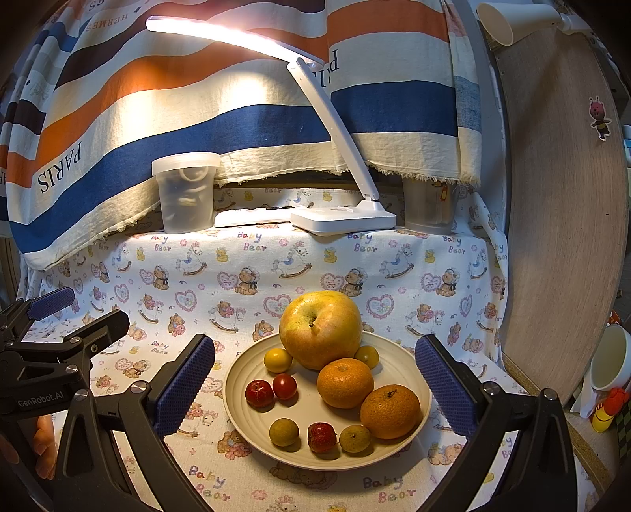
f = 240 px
measured depth of the plastic tub at (430,201) = 11.5 in
required jaw opening for the big yellow apple = 3.2 in
closer: the desk lamp at (369,216) or the cream plate = the cream plate
Distance (the plastic tub at (430,201), the desk lamp at (369,216)) = 3.6 in
